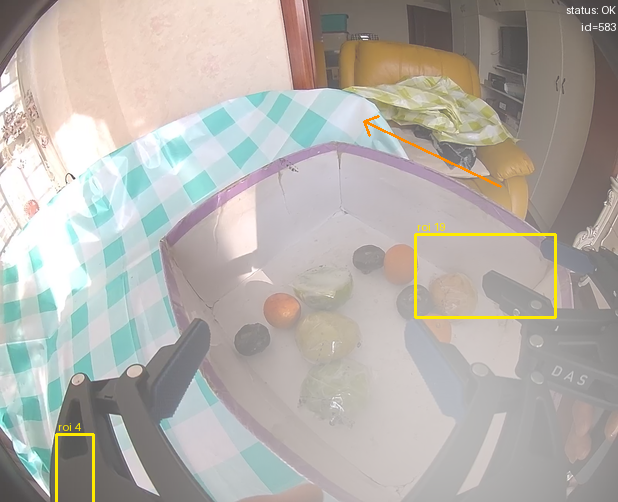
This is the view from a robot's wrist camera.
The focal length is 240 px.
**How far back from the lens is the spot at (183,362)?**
7.7cm.

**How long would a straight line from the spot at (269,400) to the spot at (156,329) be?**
18.6cm.

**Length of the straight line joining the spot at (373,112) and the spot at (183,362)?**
33.5cm.

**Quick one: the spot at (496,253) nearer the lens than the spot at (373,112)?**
Yes.

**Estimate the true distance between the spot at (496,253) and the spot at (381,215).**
15.9cm.

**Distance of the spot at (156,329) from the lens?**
25.3cm.

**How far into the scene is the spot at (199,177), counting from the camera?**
42.9cm.

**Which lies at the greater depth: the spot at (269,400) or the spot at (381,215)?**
The spot at (381,215).

